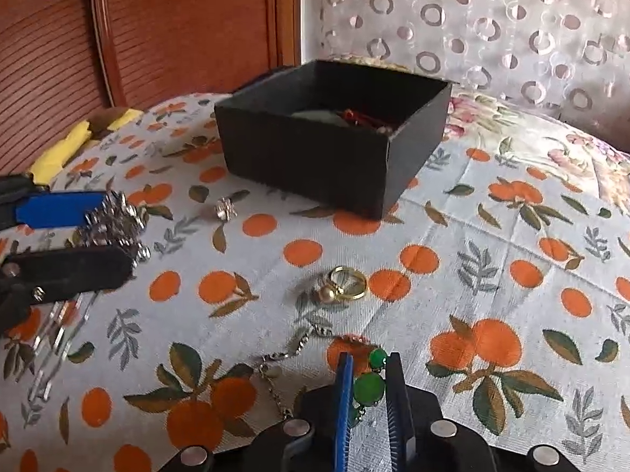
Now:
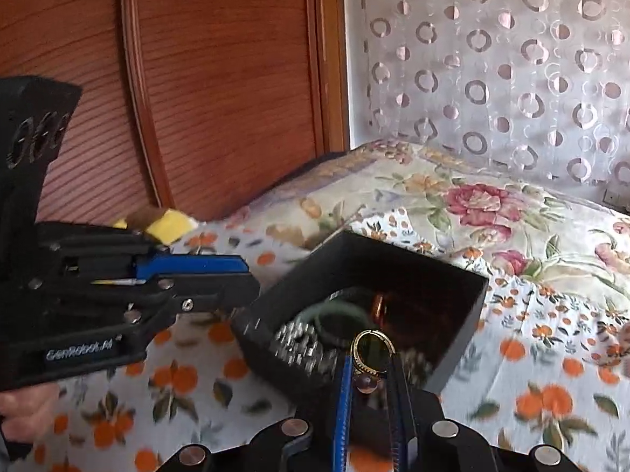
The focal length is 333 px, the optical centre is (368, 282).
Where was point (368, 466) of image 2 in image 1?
[351, 228]
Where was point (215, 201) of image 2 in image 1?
hidden
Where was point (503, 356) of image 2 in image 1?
[469, 159]
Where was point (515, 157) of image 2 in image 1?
[468, 77]
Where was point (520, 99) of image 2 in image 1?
[476, 23]
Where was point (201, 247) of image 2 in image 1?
[170, 111]
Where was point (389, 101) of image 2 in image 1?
[343, 23]
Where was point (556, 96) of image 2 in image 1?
[514, 23]
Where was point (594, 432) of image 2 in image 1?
[567, 222]
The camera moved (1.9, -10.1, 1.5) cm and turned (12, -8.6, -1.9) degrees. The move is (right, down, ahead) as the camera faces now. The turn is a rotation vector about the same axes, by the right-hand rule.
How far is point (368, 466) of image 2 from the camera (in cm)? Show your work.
Same point in image 1: (351, 228)
Lens distortion: too large to triangulate
Estimated depth ≈ 17.7 cm
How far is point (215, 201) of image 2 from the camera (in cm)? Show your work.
Same point in image 1: hidden, so can't triangulate
Estimated depth ≈ 94.7 cm
